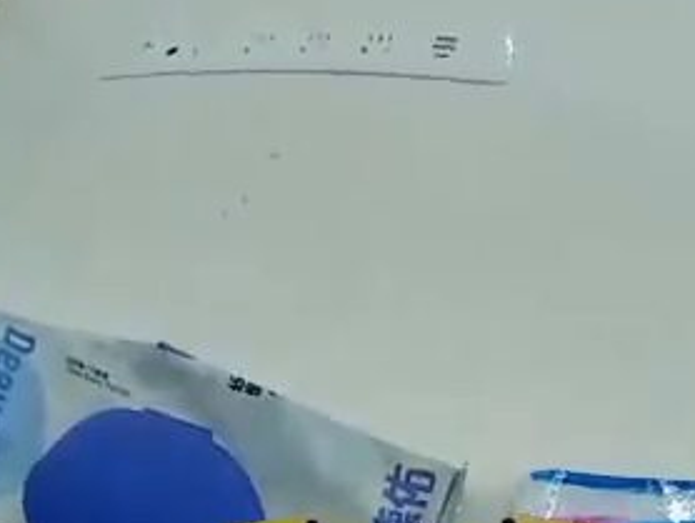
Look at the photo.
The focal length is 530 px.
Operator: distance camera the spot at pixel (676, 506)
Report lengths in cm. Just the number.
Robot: 13.6
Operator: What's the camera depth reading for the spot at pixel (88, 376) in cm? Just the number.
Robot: 19.6
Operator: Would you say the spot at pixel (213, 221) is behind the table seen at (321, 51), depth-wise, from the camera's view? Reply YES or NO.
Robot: NO
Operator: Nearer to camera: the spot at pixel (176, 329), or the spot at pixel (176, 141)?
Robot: spot at pixel (176, 329)
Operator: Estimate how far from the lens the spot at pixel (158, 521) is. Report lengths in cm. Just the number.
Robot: 15.9
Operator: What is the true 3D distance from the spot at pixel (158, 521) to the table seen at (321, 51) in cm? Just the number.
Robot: 27.9
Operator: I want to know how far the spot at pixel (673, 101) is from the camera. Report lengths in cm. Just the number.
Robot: 25.3
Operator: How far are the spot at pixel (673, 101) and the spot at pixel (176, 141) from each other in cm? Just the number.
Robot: 28.9
